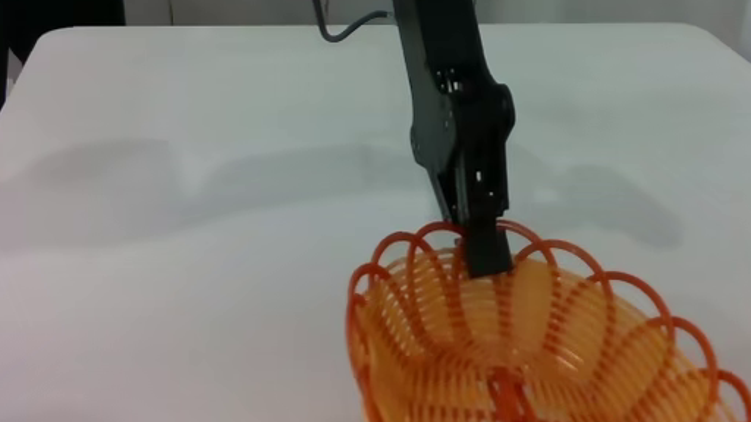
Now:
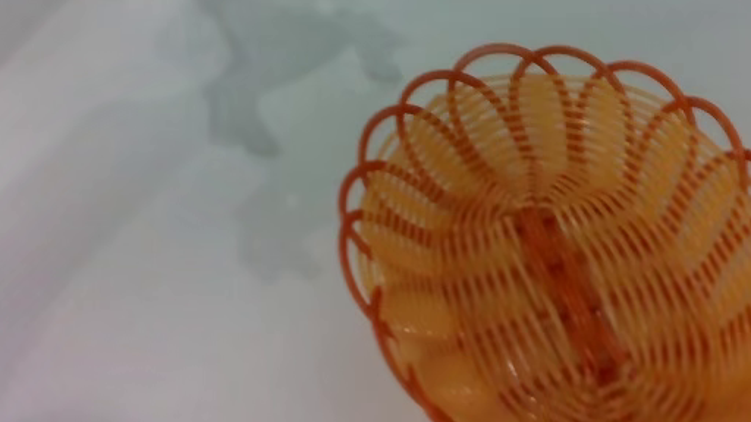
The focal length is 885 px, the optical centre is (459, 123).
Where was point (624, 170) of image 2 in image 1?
[594, 368]
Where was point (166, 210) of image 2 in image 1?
[164, 291]
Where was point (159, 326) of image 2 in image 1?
[131, 390]
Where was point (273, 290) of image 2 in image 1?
[246, 386]
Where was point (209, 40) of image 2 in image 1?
[240, 160]
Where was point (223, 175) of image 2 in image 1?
[225, 275]
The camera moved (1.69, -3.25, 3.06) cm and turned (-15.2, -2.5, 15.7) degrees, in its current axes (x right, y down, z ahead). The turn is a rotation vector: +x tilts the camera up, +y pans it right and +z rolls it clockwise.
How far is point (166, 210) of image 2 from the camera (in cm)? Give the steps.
In image 1: (164, 291)
Lens distortion: small
With the camera's turn undone = (164, 291) rotated by (15.2, 2.5, -15.7) degrees = (236, 122)
Disparity in y = 122 - 210 = -88 px
Pixels from centre = 122 - 123 = -1 px
Depth = (focal length × move down - pixels from centre × move ahead) / disparity = (885 × (-3.25) - (-1) × 3.06) / (-88) = (-2876.25 - (-3.06)) / (-88) = -2873.19 / (-88) = 32.6 cm
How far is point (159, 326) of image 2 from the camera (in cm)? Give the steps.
In image 1: (131, 390)
Lens distortion: small
With the camera's turn undone = (131, 390) rotated by (15.2, 2.5, -15.7) degrees = (238, 216)
Disparity in y = 216 - 326 = -110 px
Pixels from centre = 216 - 123 = 93 px
Depth = (focal length × move down - pixels from centre × move ahead) / disparity = (885 × (-3.25) - 93 × 3.06) / (-110) = (-2876.25 - 284.58) / (-110) = -3160.83 / (-110) = 28.7 cm
